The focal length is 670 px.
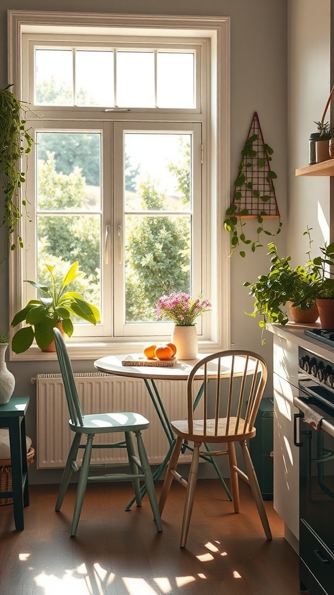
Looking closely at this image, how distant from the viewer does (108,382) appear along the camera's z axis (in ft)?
12.7

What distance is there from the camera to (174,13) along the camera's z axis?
390 cm

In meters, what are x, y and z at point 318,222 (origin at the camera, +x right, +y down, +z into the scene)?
(0.78, -0.39, 3.44)

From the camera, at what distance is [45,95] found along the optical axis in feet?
13.2

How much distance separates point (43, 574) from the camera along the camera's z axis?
2.76 meters

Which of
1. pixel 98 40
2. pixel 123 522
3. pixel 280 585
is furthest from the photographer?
pixel 98 40

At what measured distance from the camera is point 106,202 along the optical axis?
4.07 m

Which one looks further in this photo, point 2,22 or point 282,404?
point 2,22

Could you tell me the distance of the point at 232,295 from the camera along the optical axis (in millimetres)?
4023

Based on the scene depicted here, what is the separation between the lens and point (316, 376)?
2383mm

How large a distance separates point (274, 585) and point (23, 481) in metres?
1.43

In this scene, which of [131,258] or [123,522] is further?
[131,258]

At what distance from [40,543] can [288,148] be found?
8.42ft

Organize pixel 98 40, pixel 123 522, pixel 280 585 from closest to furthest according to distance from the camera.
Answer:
pixel 280 585
pixel 123 522
pixel 98 40

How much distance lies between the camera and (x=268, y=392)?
13.4 ft

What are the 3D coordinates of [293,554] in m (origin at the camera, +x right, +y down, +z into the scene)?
(0.56, 1.13, 2.95)

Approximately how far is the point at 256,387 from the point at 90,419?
1.16 metres

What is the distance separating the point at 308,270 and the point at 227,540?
143cm

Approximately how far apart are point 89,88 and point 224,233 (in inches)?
47.1

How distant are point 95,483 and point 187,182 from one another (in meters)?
1.91

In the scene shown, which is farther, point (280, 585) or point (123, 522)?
point (123, 522)

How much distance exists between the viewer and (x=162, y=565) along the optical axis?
2834 millimetres

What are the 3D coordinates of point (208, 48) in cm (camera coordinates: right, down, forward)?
(25, -152, 410)
